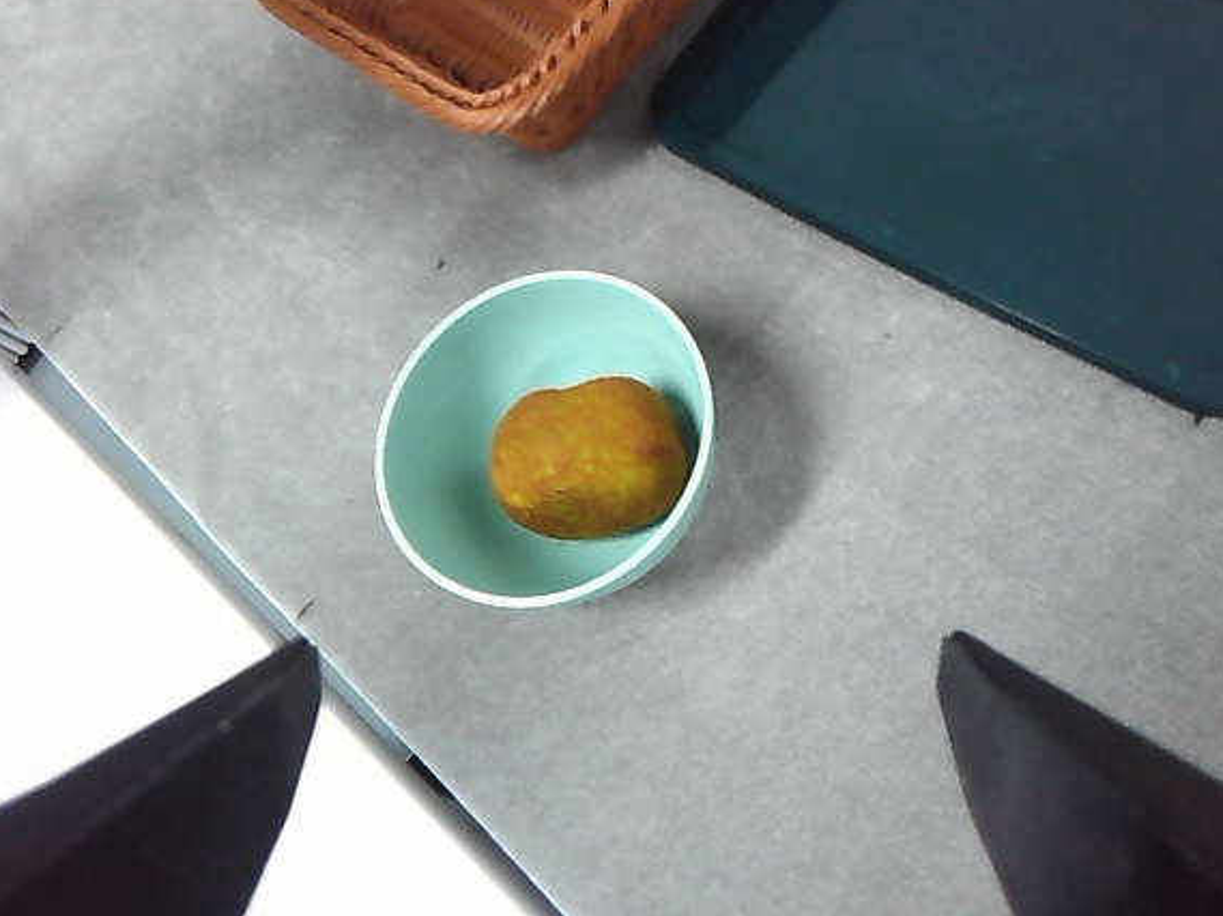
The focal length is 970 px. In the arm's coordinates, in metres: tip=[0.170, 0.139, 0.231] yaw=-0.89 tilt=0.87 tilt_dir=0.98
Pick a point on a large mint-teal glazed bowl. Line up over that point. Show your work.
Large mint-teal glazed bowl: pixel (435, 484)
Spot straight below the gripper: (849, 805)
Error right in the image ≈ -0.134 m
Error up in the image ≈ 0.108 m
Image right, in the arm's axes = (cos(yaw), sin(yaw)) = (cos(-0.89), sin(-0.89)) = (0.629, -0.777)
Image up, in the arm's axes = (-sin(yaw), cos(yaw)) = (0.777, 0.629)
Move = error right × image right + error up × image up = -0.134 × (0.629, -0.777) + 0.108 × (0.777, 0.629) = (0.000, 0.172) m
Goal = tip + move = (0.170, 0.139) + (0.000, 0.172) = (0.170, 0.311) m
Length of the move = √(0.000² + 0.172²) = 0.172 m
Lined up already (within 0.02 m)? 0.172 ≥ 0.02, so no
